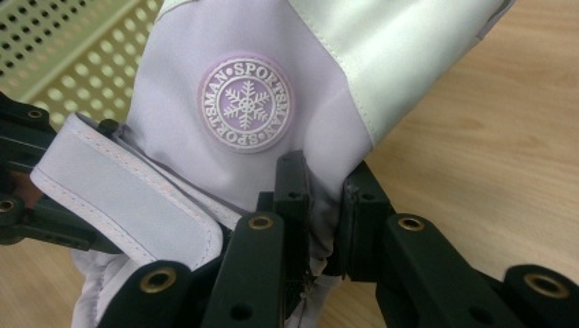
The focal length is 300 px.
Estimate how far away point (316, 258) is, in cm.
9.6
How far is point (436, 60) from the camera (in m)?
0.08
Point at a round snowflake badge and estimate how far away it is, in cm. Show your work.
Location: (246, 104)
Endpoints: (213, 68), (276, 137)
Apparent span = √((276 − 213)² + (137 − 68)²) = 93 px
Actual span ≈ 2.7 cm
Distance from the camera = focal length × actual span ÷ apparent span = 300 × 2.7 ÷ 93 = 8.7 cm
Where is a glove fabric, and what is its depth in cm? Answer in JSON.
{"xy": [327, 205], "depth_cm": 9.4}
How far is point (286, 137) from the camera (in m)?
0.09
